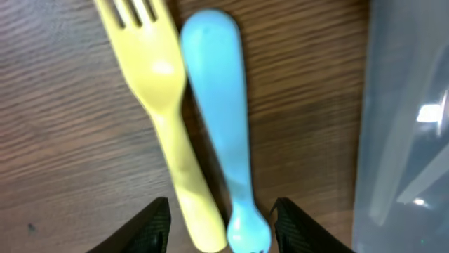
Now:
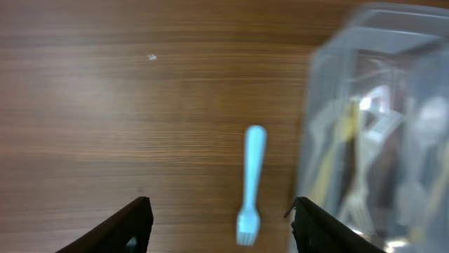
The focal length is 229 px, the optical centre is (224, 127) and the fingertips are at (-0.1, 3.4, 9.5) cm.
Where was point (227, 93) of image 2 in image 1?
out of view
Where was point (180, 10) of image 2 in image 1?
out of view
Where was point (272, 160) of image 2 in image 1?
[285, 100]
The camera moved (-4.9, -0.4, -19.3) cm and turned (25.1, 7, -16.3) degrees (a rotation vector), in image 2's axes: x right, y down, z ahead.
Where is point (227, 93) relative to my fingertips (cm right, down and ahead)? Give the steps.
Same point in image 1: out of view, so can't triangulate
Depth by eye ≈ 28.5 cm
Right of the camera = (x − centre x) × depth / focal length = (227 − 224) × 28.5 / 229 = 0.4 cm
Down from the camera = (y − centre y) × depth / focal length = (93 − 127) × 28.5 / 229 = -4.2 cm
From the fingertips = (right, down, depth) − fingertips = (0.4, -4.2, 28.5) − (-0.1, 3.4, 9.5) = (0.5, -7.6, 19.0) cm
Between the fingers? no
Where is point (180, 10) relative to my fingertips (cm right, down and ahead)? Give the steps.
Same point in image 1: out of view, so can't triangulate
Depth by eye ≈ 27.6 cm
Right of the camera = (x − centre x) × depth / focal length = (180 − 224) × 27.6 / 229 = -5.3 cm
Down from the camera = (y − centre y) × depth / focal length = (10 − 127) × 27.6 / 229 = -14.1 cm
From the fingertips = (right, down, depth) − fingertips = (-5.3, -14.1, 27.6) − (-0.1, 3.4, 9.5) = (-5.2, -17.5, 18.1) cm
Between the fingers? no
